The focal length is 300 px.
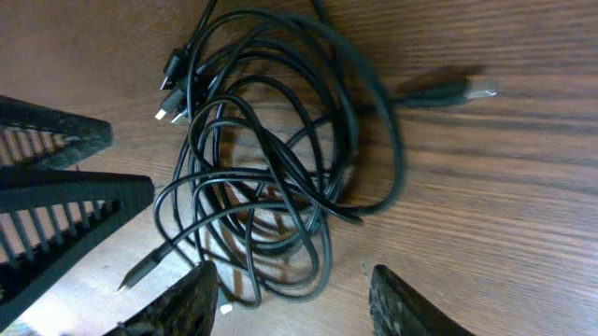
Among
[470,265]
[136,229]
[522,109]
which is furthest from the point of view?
[136,229]

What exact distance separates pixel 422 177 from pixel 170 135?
164 mm

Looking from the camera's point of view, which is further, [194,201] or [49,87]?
[49,87]

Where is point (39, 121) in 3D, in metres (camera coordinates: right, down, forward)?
(-0.137, -0.024, 0.160)

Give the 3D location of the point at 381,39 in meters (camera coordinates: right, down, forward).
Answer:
(0.034, -0.051, 0.120)

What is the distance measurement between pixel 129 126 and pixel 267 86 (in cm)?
13.9

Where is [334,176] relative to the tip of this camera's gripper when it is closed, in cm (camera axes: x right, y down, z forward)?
(1.8, -3.0, 4.6)

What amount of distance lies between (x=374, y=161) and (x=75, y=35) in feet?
0.87

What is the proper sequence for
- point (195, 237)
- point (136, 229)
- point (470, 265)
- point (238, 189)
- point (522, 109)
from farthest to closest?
point (136, 229) > point (195, 237) > point (238, 189) > point (470, 265) > point (522, 109)

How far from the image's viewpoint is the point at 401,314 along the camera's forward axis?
68mm

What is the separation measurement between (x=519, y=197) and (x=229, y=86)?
143mm

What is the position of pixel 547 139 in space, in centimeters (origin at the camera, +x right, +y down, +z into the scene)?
(8.3, -0.9, 10.0)

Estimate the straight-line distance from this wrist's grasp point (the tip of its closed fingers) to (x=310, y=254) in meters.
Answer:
0.06

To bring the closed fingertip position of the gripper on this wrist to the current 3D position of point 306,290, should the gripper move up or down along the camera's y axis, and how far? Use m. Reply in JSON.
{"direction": "down", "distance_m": 0.037}

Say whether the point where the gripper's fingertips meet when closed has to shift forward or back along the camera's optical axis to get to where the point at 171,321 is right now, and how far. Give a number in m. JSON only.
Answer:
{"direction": "back", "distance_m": 0.033}

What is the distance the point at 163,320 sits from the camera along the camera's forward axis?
0.06 meters

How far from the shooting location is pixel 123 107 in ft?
0.76

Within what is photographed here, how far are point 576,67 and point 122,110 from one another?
0.26 meters

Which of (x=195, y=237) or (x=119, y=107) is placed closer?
(x=195, y=237)

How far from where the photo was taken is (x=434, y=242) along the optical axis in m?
0.13

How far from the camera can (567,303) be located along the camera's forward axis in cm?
10.8

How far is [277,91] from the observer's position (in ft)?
0.50

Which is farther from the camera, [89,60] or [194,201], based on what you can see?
[89,60]

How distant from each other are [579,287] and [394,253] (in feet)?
0.21

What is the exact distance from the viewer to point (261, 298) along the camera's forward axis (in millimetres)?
192

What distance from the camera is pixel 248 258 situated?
0.18 m

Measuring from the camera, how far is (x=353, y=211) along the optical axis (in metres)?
0.14
